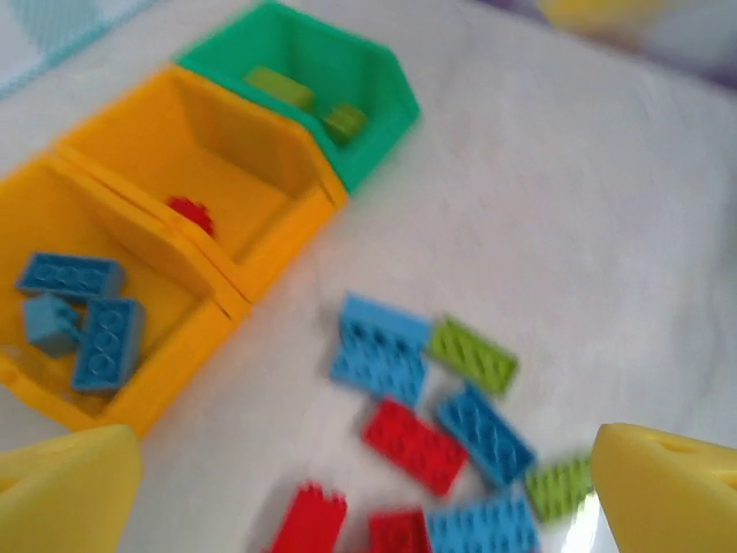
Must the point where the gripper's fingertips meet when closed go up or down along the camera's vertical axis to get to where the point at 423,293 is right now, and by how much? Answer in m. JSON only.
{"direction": "up", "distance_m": 0.023}

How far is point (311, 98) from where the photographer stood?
16.86 inches

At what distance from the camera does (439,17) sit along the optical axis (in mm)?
558

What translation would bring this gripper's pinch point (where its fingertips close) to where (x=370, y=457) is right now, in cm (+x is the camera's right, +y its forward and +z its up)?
(0.5, 20.4, -8.3)

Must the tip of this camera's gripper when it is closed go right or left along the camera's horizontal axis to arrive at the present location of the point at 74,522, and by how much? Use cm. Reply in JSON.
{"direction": "left", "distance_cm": 4.8}

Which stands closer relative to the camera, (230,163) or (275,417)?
(275,417)

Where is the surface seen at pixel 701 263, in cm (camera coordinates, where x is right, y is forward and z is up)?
(29.6, 39.0, 1.3)

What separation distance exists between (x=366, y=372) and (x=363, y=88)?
0.27 metres

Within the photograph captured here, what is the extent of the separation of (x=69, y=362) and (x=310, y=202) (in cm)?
20.6

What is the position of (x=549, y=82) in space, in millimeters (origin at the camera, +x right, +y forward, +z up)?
(211, 505, 220)

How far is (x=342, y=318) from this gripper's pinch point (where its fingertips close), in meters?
0.22

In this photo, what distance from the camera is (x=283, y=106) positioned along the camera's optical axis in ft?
1.13

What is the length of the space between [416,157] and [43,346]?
33.9 centimetres

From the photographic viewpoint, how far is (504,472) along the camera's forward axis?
27.8 cm

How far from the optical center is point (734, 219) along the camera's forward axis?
0.42m

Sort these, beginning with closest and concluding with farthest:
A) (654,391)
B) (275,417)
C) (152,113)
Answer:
(275,417)
(654,391)
(152,113)

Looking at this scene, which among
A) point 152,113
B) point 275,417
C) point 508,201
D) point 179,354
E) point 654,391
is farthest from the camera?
point 508,201

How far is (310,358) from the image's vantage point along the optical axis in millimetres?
329

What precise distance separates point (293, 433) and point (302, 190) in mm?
195

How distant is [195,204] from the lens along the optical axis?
15.38 inches

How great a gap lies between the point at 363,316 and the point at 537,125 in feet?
0.99

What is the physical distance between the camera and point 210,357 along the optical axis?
0.33m

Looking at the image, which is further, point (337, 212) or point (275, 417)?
point (337, 212)

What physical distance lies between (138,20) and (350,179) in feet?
1.23

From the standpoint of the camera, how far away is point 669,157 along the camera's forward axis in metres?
0.45

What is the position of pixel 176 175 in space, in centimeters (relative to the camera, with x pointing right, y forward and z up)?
(-16.6, 40.5, 9.2)

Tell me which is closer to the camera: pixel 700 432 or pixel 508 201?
pixel 700 432
